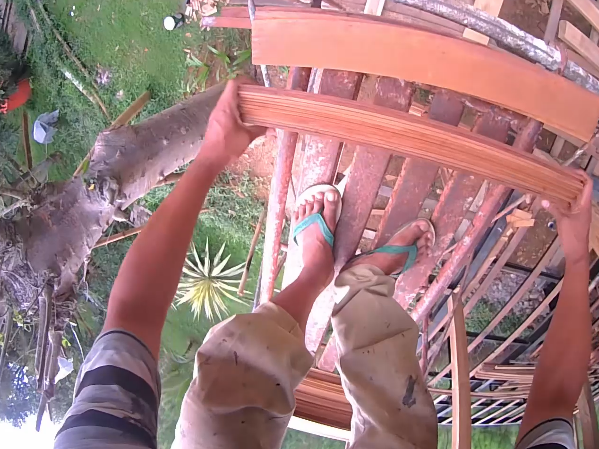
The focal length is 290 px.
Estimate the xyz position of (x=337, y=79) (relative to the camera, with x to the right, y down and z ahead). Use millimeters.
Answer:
(60, -252, 457)

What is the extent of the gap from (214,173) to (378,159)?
0.996 ft

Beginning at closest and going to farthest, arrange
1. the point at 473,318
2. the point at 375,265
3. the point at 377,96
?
the point at 377,96 → the point at 375,265 → the point at 473,318

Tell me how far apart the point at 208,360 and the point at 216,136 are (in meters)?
0.31

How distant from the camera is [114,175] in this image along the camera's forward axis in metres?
1.11

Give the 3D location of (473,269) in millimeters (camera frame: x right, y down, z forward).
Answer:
(1357, 369, 1979)

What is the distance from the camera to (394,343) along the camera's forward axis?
434 mm

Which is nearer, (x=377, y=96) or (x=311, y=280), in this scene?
(x=377, y=96)

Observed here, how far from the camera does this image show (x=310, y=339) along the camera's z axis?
36.33 inches

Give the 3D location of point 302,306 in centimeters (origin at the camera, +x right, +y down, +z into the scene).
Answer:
(0.4, 16.2, 56.0)

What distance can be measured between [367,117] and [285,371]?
36.9 centimetres

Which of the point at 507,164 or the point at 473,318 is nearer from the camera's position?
the point at 507,164

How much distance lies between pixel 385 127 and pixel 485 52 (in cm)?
19.2

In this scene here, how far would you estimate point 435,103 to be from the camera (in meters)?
0.43

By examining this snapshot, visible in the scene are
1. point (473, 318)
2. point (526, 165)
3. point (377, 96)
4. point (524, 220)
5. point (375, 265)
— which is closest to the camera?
point (526, 165)

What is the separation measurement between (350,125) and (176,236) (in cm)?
27.7

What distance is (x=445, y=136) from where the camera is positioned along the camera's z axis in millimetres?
356

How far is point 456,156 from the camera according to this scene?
369 mm

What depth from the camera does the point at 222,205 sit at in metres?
3.00

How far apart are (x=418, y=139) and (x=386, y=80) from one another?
5.61 inches

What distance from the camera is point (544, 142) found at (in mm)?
1639

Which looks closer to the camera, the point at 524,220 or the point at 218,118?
the point at 218,118

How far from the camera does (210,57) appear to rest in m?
2.08
